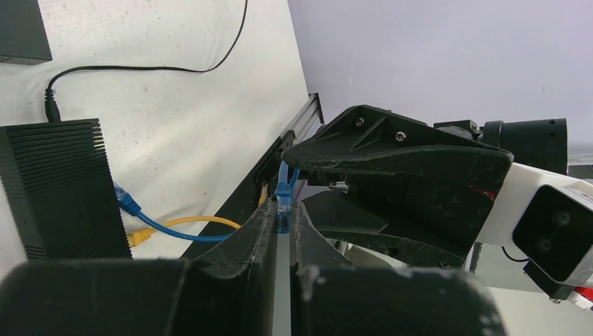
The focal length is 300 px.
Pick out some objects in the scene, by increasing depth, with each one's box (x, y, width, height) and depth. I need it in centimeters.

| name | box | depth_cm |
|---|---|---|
| black router box | [0, 119, 131, 141] | 22.8 |
| black power cable | [45, 0, 203, 122] | 23.4 |

